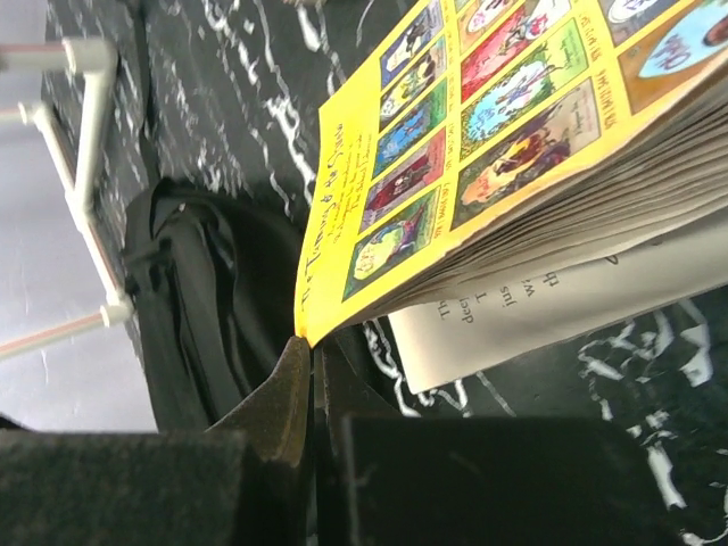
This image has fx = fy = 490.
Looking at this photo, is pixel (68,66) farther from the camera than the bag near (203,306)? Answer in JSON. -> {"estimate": true}
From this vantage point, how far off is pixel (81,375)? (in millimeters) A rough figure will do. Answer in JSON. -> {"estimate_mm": 841}
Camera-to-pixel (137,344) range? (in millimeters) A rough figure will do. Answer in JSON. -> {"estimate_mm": 840}
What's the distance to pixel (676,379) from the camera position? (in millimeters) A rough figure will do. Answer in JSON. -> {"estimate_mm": 184}
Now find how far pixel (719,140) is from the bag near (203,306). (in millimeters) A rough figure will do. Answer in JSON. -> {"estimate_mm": 306}
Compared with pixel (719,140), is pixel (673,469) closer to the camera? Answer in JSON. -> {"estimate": false}
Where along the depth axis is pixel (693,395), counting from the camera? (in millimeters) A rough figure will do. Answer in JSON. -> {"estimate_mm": 182}
